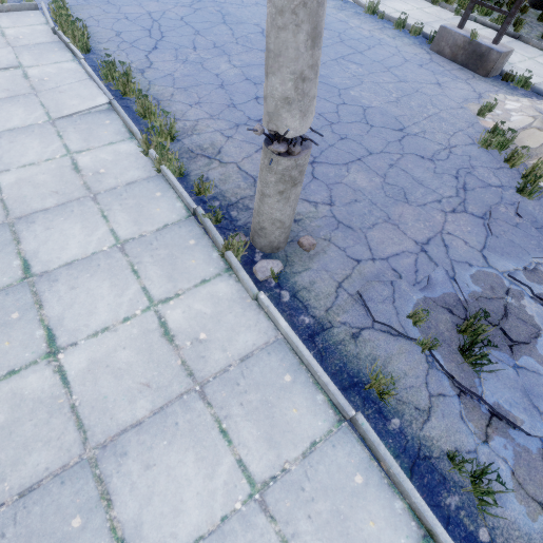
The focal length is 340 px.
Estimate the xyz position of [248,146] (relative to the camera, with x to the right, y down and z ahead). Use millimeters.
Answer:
(-398, -2095, 5515)

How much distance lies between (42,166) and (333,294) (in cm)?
441

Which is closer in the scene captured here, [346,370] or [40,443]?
[40,443]

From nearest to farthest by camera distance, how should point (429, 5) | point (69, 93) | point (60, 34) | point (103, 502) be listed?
point (103, 502) → point (69, 93) → point (60, 34) → point (429, 5)

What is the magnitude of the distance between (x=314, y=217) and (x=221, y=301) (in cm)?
186

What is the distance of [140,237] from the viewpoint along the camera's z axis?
411 centimetres

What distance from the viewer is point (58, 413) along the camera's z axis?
289 cm

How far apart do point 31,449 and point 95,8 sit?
10.0 m

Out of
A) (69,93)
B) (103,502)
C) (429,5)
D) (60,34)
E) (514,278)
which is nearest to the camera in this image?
(103,502)

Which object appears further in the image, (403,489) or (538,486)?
(538,486)

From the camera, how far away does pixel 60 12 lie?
7.06 meters

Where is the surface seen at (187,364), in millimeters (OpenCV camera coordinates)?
(-835, 903, 3306)

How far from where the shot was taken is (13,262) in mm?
3664

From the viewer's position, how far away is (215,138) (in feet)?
18.1

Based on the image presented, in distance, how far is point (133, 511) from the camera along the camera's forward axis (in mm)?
2606

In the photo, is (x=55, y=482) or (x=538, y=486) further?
(x=538, y=486)

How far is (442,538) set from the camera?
2.71 meters

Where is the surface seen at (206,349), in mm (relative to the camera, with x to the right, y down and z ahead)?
(-671, 783, 3420)

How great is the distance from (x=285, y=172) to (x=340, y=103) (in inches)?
174

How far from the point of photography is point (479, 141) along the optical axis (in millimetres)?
6456

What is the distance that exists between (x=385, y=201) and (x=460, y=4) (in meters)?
10.6

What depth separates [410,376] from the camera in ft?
11.7

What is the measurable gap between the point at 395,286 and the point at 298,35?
2.87 metres
